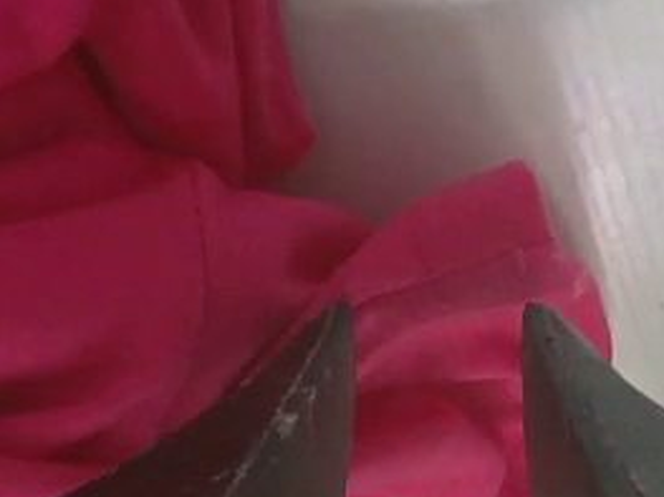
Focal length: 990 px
If you measured straight from the point at column 400, row 339 to the point at column 54, row 79 with a ruler, what would you get? Roughly is fine.
=> 7 cm
Depth estimate for the point at column 97, row 382, please. Roughly is fine.
=> 14 cm
whats closer to the camera the point at column 382, row 364 or the point at column 135, row 190
=> The point at column 135, row 190
